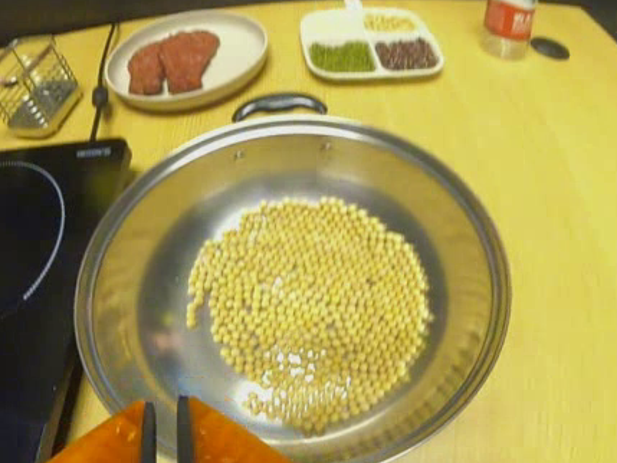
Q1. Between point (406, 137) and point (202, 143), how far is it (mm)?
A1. ~224 mm

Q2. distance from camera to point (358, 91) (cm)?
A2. ~49.4 cm

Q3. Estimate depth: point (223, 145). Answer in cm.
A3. ~32.1 cm

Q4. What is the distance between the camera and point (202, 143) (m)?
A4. ~0.319 m

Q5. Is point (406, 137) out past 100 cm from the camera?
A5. nope

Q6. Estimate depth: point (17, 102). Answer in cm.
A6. ~43.8 cm

